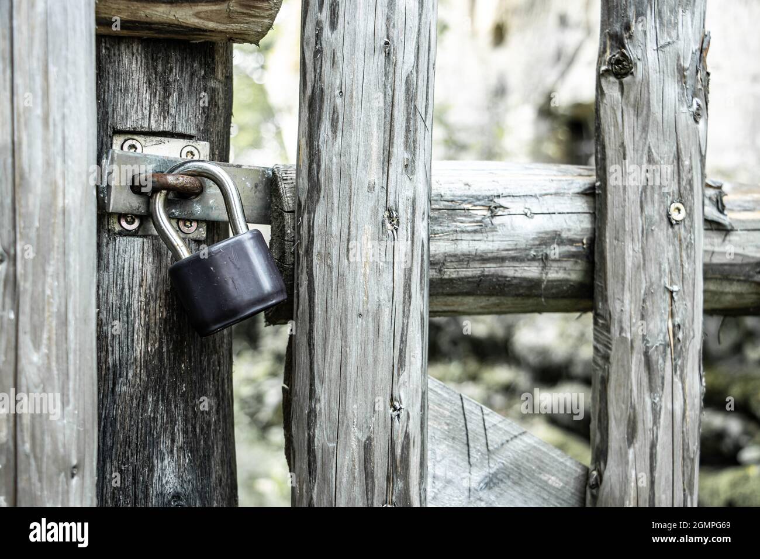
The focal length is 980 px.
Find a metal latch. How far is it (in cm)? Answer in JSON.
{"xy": [179, 205], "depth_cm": 56.3}
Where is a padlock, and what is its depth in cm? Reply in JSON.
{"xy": [222, 262], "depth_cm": 52.2}
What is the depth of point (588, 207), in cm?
64.2
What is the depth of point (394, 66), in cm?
54.4
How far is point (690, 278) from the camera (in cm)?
62.5
